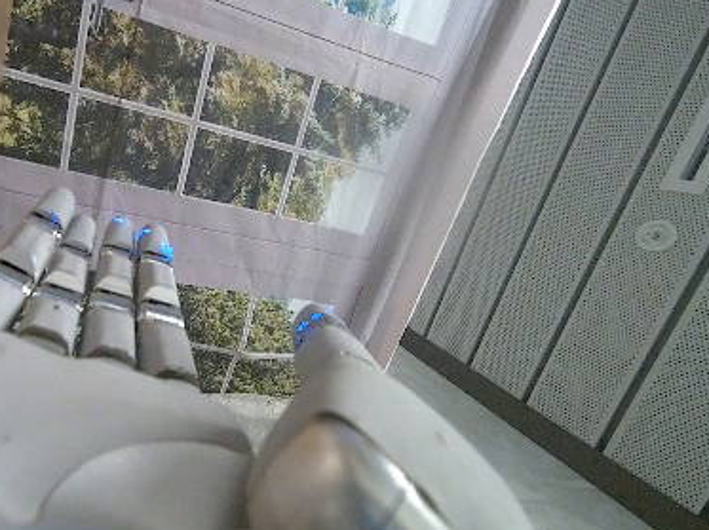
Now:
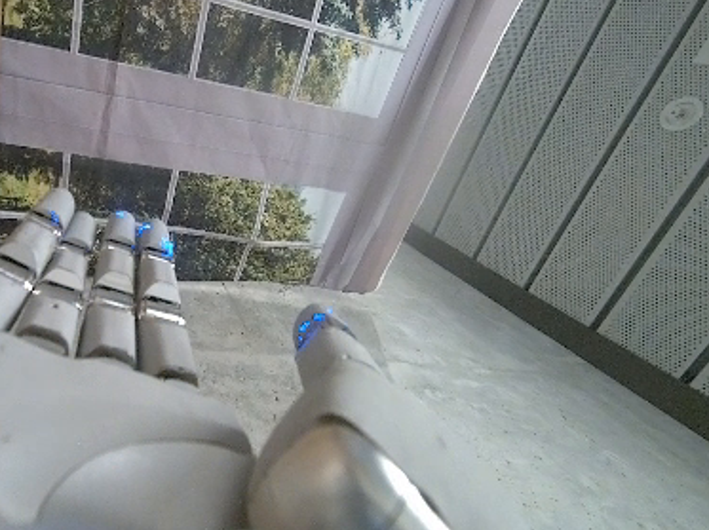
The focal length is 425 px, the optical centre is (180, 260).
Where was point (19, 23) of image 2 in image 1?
[11, 142]
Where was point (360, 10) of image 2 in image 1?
[341, 137]
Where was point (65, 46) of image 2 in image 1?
[55, 163]
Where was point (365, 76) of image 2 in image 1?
[349, 196]
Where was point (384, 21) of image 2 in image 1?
[365, 148]
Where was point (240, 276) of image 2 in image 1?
[226, 388]
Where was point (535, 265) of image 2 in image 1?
[531, 375]
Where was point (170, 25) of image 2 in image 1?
[158, 147]
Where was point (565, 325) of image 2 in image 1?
[569, 445]
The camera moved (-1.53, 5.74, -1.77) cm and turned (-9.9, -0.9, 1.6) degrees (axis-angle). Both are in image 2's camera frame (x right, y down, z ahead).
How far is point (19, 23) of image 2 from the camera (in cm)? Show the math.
Same point in image 1: (11, 142)
Lens distortion: small, but non-square pixels can throw off triangulation
Depth: about 63.5 cm
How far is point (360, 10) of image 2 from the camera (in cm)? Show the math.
Same point in image 1: (341, 137)
Lens distortion: small, but non-square pixels can throw off triangulation
Depth: about 73.3 cm
